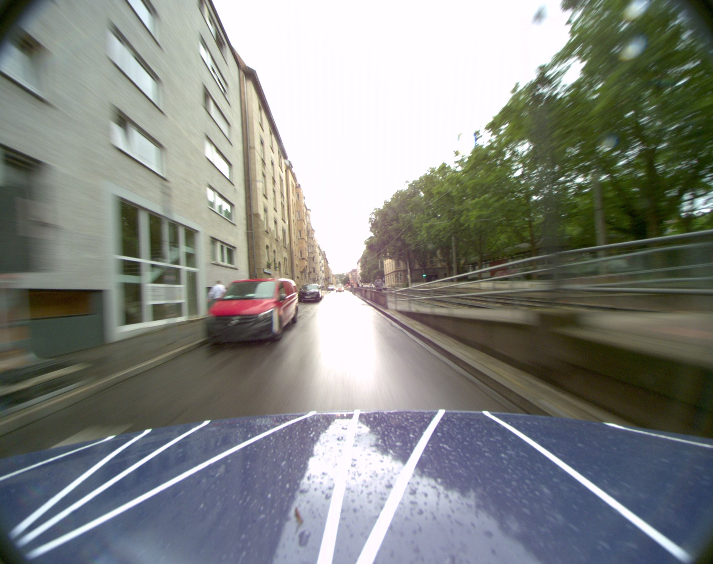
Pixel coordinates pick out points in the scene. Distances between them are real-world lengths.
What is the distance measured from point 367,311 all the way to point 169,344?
10675 millimetres

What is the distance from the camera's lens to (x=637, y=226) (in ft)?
82.3

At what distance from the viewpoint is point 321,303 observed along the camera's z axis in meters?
21.8

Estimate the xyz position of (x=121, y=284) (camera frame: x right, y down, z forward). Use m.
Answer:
(-7.22, -0.02, 7.65)

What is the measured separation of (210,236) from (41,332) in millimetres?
8168

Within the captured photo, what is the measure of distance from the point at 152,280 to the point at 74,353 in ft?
11.3

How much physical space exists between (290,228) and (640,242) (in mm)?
40286

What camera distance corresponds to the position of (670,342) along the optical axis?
9.73 ft

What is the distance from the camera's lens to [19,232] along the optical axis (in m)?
3.31

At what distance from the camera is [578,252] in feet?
107

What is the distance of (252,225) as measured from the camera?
20747 mm

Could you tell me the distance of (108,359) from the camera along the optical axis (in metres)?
5.95

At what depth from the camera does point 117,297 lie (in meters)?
7.28

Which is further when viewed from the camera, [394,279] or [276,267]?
[394,279]

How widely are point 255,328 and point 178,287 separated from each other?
771cm

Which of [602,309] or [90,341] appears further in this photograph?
[602,309]

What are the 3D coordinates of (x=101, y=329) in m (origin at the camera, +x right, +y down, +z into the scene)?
(-6.90, 1.21, 6.73)

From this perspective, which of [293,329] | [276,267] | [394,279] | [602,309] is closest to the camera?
[293,329]

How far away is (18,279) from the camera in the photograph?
334 centimetres

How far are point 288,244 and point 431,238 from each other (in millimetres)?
19046

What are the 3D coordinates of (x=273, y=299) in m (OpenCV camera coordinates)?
(-2.47, 0.42, 7.36)

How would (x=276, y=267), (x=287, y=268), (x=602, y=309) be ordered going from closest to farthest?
(x=602, y=309), (x=276, y=267), (x=287, y=268)

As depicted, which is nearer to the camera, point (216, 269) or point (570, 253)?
point (216, 269)
